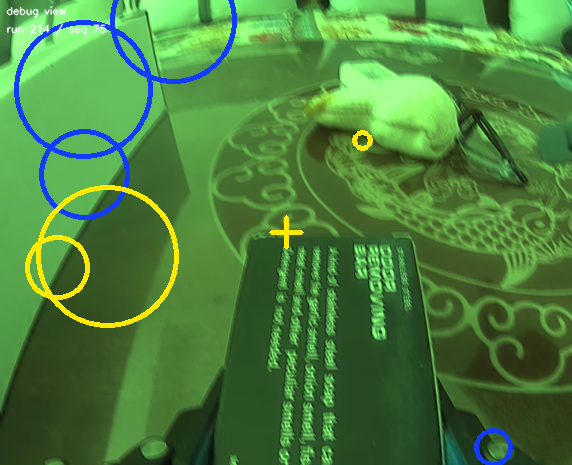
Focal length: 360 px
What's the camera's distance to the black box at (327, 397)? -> 3.3in
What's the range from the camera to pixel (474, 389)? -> 4.5in
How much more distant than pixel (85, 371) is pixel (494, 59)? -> 12.5in
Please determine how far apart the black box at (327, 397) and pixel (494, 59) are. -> 22.6in
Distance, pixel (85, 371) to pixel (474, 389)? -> 6.4in
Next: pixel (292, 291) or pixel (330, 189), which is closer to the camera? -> Pixel (292, 291)
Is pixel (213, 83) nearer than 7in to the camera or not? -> No
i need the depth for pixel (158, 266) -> 6.9in
